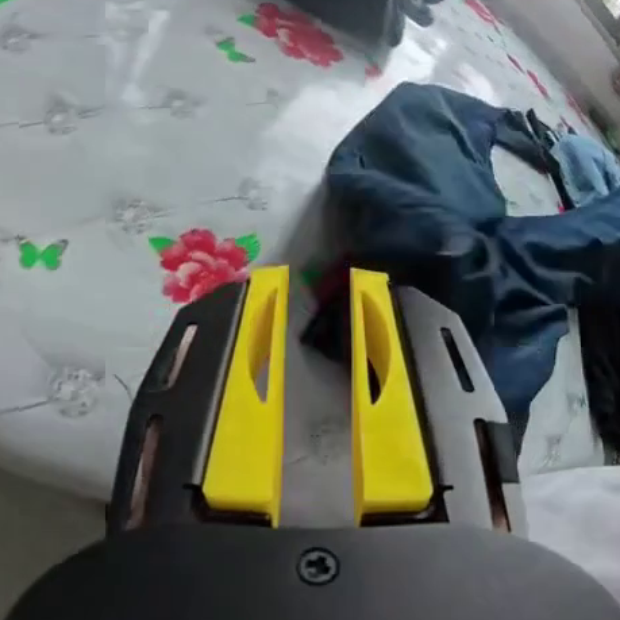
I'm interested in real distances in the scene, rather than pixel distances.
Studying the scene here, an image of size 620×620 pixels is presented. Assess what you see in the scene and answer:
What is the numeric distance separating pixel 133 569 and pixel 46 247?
22.9 cm

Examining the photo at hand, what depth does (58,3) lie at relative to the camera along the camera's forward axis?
0.810ft

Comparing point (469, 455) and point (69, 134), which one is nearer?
point (469, 455)

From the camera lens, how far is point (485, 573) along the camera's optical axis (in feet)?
0.154

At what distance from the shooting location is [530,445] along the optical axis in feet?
1.265

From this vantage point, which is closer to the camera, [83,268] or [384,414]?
[384,414]

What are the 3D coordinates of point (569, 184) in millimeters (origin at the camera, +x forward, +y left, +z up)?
(692, -577, 267)

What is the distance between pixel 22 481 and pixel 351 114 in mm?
456

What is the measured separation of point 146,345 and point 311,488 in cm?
14.7

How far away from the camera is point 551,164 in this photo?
0.722 meters

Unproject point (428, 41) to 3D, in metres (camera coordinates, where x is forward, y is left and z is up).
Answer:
(0.618, -0.238, 0.535)

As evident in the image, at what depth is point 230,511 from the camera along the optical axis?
0.065 m

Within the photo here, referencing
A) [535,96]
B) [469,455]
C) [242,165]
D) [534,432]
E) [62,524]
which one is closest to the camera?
[469,455]

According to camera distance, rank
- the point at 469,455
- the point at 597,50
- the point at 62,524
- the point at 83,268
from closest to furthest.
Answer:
the point at 469,455
the point at 62,524
the point at 83,268
the point at 597,50

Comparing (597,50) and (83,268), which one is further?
(597,50)

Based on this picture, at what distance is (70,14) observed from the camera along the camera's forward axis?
252mm

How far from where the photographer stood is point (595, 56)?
1.188 m

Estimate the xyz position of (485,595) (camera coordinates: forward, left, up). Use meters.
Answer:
(0.044, -0.025, -0.043)

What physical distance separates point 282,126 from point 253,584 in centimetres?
37.0

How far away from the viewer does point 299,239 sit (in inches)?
12.40

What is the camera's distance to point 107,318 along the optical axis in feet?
0.722

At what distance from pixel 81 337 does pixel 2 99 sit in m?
0.203

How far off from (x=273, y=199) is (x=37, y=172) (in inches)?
7.46
